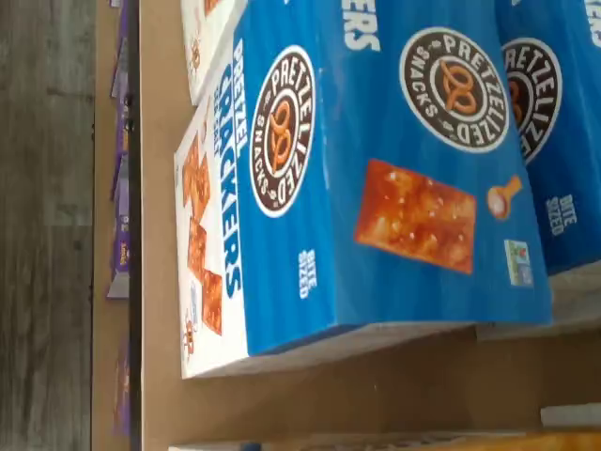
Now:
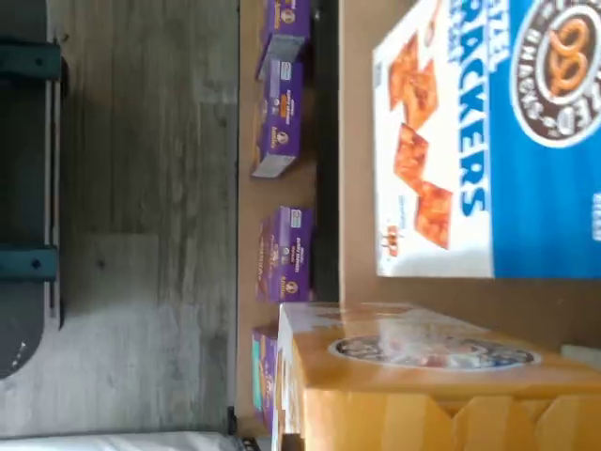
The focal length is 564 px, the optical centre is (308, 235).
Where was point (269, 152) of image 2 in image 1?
[118, 270]
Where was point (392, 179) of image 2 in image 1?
[187, 273]
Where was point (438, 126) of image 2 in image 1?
[210, 214]
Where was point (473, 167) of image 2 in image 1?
[232, 248]
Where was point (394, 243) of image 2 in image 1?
[191, 340]
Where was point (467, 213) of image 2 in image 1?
[230, 294]
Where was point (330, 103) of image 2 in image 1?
[137, 206]
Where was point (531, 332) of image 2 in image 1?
[350, 425]
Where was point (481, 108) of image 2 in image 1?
[234, 191]
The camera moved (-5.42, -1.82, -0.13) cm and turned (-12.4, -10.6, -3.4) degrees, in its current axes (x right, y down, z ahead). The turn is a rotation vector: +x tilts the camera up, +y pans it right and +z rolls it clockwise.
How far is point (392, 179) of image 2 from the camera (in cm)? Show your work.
Same point in image 1: (187, 273)
Lens distortion: small
Corrected for the turn = (187, 273) rotated by (12.4, 10.6, 3.4) degrees = (294, 146)
Disparity in x = 294 − 392 = -98 px
Pixels from centre = 294 − 308 = -14 px
Depth = (focal length × move right − pixels from centre × move ahead) / disparity = (564 × (-5.42) − (-14) × (-0.13)) / (-98) = (-3056.88 − 1.82) / (-98) = -3058.7 / (-98) = 31.2 cm
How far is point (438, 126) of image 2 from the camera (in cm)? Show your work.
Same point in image 1: (210, 214)
Lens distortion: small
Corrected for the turn = (210, 214) rotated by (12.4, 10.6, 3.4) degrees = (319, 87)
Disparity in x = 319 − 438 = -119 px
Pixels from centre = 319 − 308 = 11 px
Depth = (focal length × move right − pixels from centre × move ahead) / disparity = (564 × (-5.42) − 11 × (-0.13)) / (-119) = (-3056.88 − (-1.43)) / (-119) = -3055.45 / (-119) = 25.7 cm
